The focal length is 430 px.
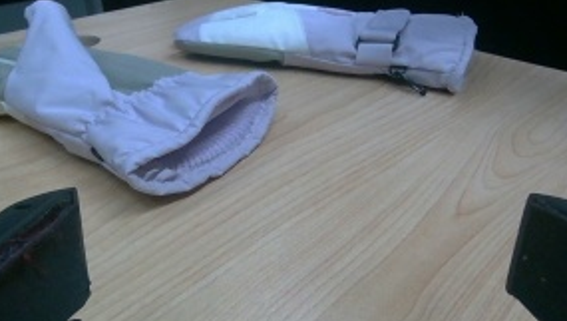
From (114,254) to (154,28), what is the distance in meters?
0.346

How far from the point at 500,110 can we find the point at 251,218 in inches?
7.94

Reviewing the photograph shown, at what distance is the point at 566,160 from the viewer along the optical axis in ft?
0.824

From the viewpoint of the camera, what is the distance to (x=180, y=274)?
0.169 metres

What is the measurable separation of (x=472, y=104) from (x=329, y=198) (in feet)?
0.513

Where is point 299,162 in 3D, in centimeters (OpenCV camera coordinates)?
(0.9, 0.1, 24.4)

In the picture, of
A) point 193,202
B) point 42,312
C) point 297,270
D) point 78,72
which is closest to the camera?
point 42,312

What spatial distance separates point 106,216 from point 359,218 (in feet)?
0.392

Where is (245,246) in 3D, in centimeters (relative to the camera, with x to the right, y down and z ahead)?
(-1.7, 3.7, 18.4)

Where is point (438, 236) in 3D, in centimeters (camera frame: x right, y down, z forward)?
(6.9, 3.4, 19.4)

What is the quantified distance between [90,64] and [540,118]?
11.27 inches

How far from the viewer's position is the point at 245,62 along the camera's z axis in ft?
1.229

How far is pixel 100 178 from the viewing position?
0.738ft

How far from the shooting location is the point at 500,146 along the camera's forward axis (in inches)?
10.42

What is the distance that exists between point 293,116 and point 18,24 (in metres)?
1.542

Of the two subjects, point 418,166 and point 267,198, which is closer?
point 267,198

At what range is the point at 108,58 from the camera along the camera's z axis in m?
0.306

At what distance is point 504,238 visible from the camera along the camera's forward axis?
19.5cm

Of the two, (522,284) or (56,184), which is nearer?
(522,284)

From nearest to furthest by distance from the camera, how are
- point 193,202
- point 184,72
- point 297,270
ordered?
point 297,270
point 193,202
point 184,72

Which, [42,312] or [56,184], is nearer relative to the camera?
[42,312]

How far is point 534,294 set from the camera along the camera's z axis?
84 millimetres

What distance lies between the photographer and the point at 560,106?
1.019ft
